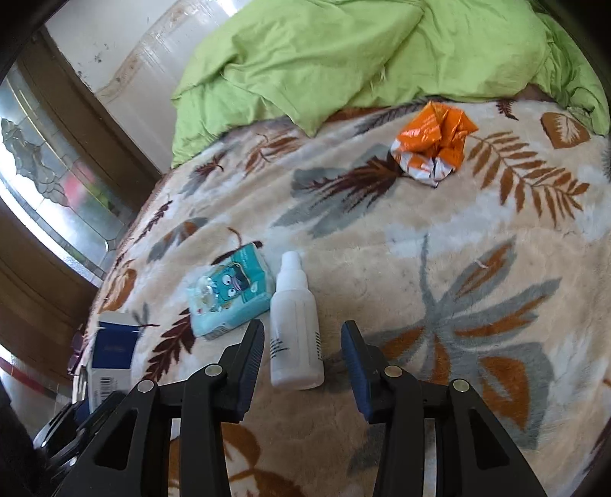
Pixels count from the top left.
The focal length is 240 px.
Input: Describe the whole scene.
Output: A gripper with two black fingers reaches over a cream fabric printed with brown and grey leaves. A white bottle, a teal packet, a crumpled orange wrapper and a blue and white box lie on it. Green cloth is bunched up at the back, and a decorative glass panel in a brown frame is on the left.
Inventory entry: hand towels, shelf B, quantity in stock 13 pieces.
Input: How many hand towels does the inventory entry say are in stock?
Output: The entry says there are 13 pieces in stock.
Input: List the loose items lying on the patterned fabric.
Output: White bottle, teal packet, crumpled orange wrapper, blue and white box
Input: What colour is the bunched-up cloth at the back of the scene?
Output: Light green
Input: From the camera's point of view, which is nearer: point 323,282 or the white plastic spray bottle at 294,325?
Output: The white plastic spray bottle at 294,325 is nearer.
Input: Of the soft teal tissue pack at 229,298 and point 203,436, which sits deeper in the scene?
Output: The soft teal tissue pack at 229,298.
